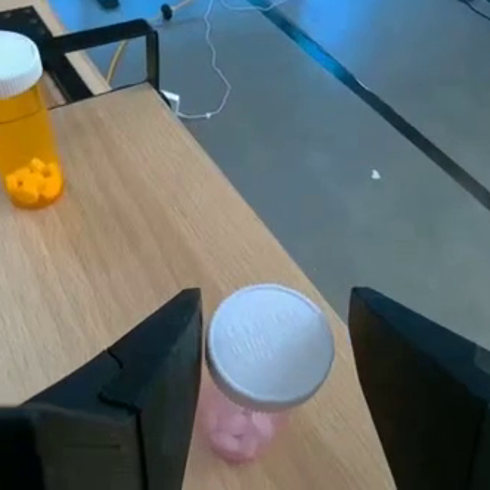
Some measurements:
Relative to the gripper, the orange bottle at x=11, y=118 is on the left.
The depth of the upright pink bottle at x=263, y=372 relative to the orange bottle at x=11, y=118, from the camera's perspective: closer.
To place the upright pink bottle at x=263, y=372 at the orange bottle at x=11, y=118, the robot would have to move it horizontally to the left in the image.
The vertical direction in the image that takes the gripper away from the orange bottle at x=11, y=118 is down.
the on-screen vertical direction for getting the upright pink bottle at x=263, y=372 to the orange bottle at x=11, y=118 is up
